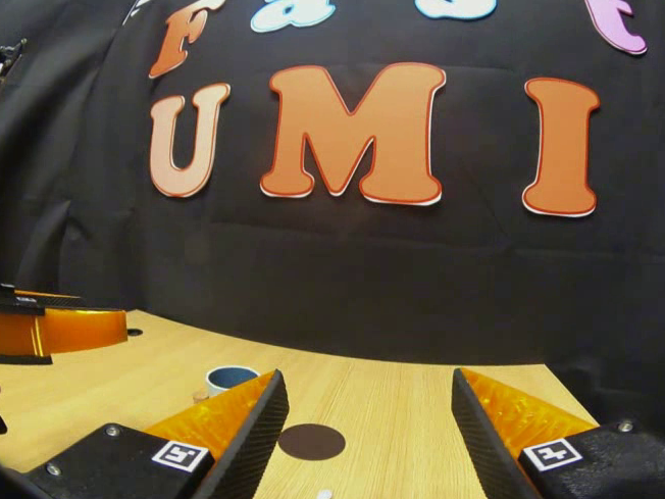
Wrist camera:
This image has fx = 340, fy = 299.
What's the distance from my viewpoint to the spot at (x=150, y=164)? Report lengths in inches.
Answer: Roughly 31.5 in.
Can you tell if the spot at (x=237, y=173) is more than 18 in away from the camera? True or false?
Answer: True
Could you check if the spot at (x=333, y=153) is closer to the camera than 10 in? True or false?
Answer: False
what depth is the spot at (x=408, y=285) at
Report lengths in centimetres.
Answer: About 62.8 cm.
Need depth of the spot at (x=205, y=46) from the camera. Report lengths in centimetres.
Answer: Looks like 66.5 cm.
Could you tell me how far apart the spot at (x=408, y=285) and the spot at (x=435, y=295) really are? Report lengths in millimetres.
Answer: My estimate is 58 mm.
